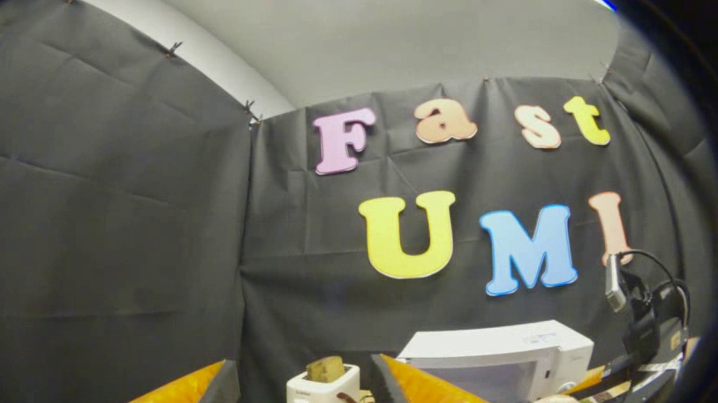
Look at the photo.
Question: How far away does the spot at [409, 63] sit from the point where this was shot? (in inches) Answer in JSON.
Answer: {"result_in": 98.3}

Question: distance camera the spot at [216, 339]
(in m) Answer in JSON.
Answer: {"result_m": 0.790}

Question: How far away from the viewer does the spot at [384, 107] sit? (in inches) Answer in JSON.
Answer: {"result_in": 52.5}

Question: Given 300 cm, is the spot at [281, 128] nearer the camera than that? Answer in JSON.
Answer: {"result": true}

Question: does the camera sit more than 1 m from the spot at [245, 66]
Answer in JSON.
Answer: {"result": true}

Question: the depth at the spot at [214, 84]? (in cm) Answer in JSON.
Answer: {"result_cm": 123.0}

